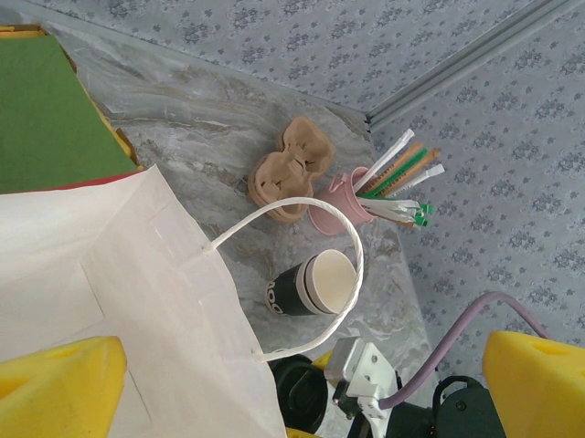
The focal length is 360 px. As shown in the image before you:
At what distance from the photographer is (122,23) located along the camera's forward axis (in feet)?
1.789

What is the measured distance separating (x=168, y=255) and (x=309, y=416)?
0.242 metres

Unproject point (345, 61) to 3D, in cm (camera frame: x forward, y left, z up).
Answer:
(75.1, -10.1, 33.3)

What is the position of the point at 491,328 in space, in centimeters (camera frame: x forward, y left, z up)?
(77.5, -42.3, -23.7)

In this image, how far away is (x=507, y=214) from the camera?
2.472 feet

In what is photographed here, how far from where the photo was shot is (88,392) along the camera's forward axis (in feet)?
0.258

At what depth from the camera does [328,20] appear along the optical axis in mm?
632

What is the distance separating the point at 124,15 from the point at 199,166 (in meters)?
0.251

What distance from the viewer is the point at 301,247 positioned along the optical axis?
0.639m

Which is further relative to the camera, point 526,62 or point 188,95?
point 526,62

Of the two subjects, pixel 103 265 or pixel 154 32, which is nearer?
pixel 103 265

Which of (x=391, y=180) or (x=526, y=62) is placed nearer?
(x=391, y=180)

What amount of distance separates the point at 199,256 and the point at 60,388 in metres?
0.165

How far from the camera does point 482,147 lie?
79.4cm

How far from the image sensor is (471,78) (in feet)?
2.662

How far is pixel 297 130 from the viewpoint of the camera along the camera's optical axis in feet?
2.143

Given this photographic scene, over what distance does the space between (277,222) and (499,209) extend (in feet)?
1.612
